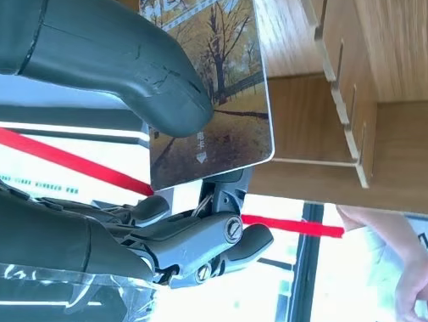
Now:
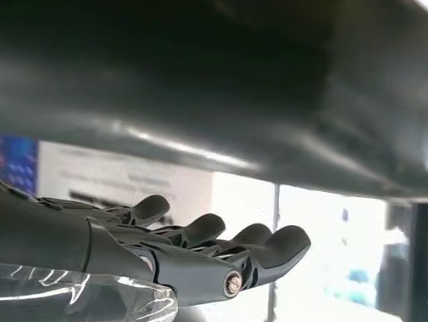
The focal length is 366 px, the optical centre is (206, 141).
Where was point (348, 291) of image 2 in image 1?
out of view
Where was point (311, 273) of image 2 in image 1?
out of view
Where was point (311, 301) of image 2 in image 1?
out of view
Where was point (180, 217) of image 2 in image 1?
hidden
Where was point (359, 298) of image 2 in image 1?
out of view
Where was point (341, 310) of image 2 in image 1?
out of view
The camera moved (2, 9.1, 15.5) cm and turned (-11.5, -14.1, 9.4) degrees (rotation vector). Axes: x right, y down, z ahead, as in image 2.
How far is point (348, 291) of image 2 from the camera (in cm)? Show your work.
Match in image 1: out of view, so can't triangulate
Depth ≈ 334.7 cm
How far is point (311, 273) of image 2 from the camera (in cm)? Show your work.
Match in image 1: out of view, so can't triangulate
Depth ≈ 357.9 cm
